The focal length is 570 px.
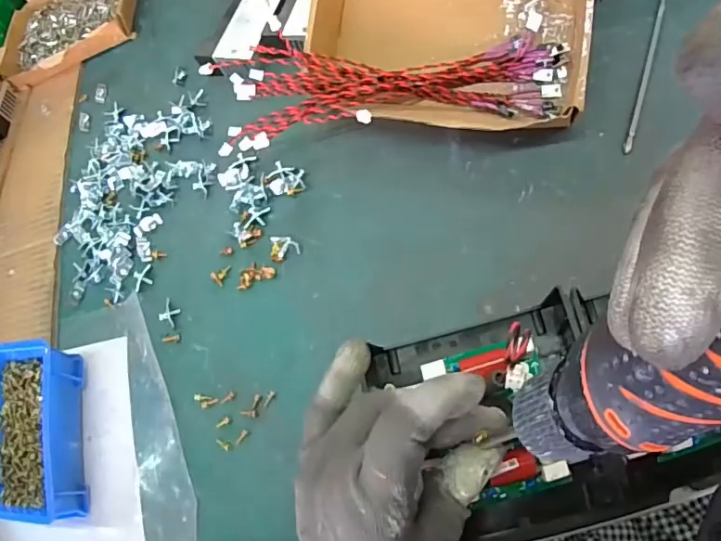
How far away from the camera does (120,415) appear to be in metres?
0.43

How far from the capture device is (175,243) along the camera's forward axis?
46.7 cm

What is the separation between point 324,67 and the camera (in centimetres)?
42.6

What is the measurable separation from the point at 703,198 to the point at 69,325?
0.51 m

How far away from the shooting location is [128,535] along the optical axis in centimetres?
39.5

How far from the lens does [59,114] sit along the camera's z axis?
1.850 ft

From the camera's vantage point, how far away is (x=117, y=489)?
16.15 inches

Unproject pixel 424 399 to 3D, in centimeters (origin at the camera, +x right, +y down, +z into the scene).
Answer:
(2.4, 5.0, 21.6)

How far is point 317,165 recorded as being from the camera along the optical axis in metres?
0.46

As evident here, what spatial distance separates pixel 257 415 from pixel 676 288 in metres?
0.35

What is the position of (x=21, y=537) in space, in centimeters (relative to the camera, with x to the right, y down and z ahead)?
(-31.5, 24.6, 41.7)

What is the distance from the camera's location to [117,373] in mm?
444

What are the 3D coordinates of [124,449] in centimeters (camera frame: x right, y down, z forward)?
(-19.2, 14.6, 42.2)

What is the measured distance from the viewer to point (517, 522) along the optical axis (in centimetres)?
32.8
